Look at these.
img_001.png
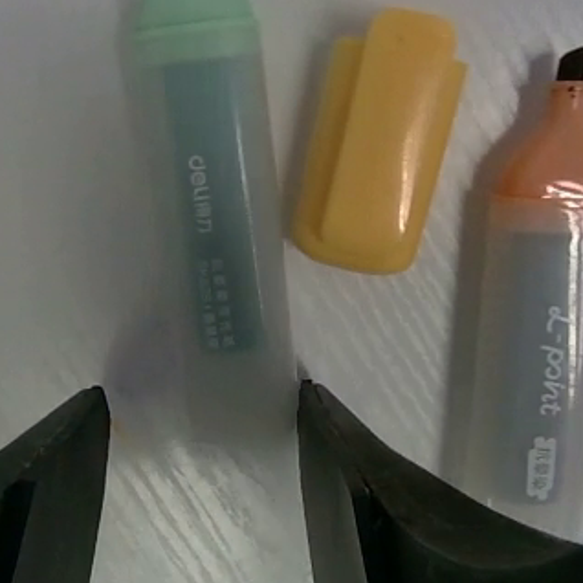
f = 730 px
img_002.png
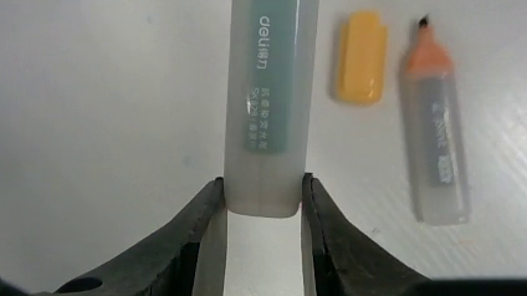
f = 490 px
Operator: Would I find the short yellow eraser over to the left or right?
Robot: Right.
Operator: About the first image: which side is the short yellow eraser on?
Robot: Right.
